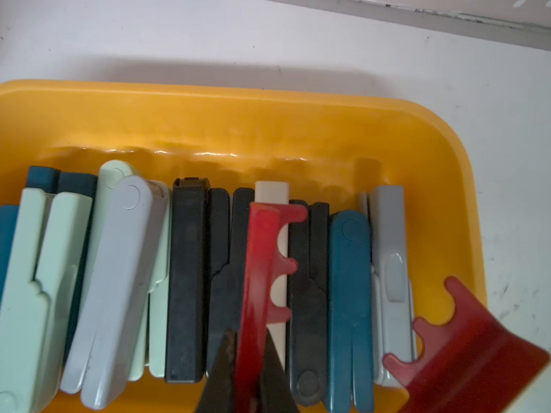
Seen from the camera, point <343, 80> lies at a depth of 25.6 centimeters.
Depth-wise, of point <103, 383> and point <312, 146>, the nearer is point <103, 383>.
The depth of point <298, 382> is 18.4 centimeters.
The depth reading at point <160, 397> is 19.5 centimeters.
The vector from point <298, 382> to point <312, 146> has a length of 17.2 centimeters.
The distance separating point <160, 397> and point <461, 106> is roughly 37.6 centimeters.
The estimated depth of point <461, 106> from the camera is 26.8 centimeters.
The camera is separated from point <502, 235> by 25.5 centimeters.
